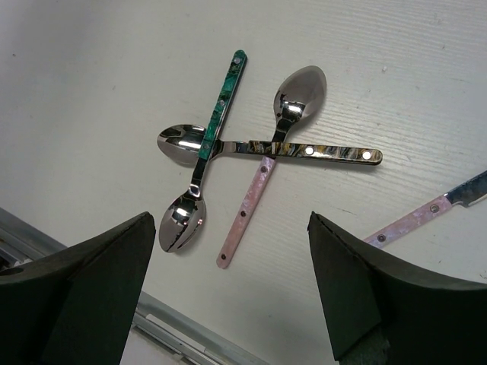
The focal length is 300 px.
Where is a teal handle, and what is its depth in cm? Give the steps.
Location: (239, 60)
Opposite edges: (203, 158), (242, 51)
Apparent size = sqrt((242 - 203)^2 + (158 - 51)^2) = 114 px
Real size ≈ 11.4 cm
Depth = focal length * real size / apparent size = 300 * 11.4 / 114 = 30.0 cm
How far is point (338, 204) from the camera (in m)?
0.262
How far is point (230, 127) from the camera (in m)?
0.303
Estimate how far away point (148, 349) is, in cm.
30.9
